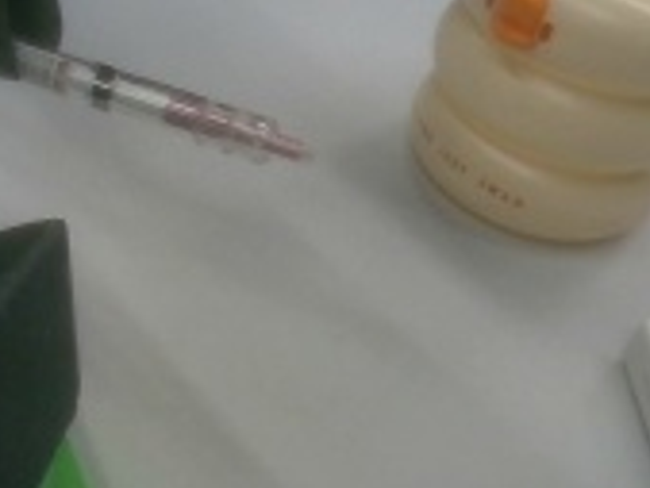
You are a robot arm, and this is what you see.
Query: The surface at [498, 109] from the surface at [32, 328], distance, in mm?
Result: 226 millimetres
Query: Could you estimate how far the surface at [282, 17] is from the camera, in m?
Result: 0.401 metres
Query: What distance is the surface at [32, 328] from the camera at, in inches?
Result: 3.2 inches
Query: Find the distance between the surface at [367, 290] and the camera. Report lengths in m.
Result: 0.280 metres
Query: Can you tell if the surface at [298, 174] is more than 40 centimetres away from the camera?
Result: no
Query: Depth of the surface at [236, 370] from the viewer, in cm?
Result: 24.5 centimetres
